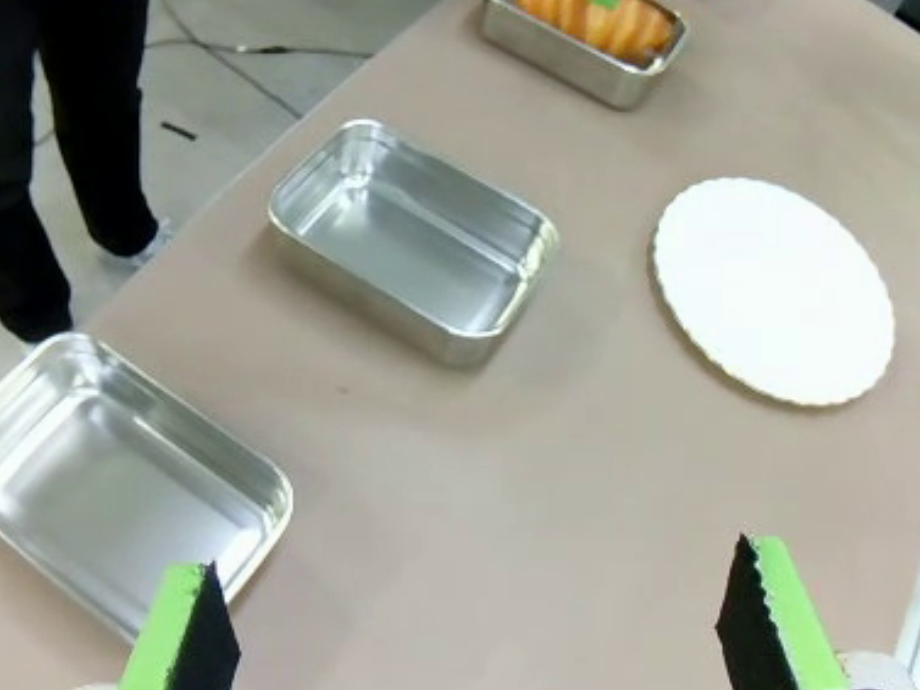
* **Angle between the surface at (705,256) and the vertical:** 83°
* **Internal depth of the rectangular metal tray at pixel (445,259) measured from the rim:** 1.9 inches
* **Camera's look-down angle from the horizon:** 56°
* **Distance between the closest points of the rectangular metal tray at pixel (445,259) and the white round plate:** 3.8 inches
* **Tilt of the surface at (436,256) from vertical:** 85°
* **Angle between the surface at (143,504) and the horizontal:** 0°
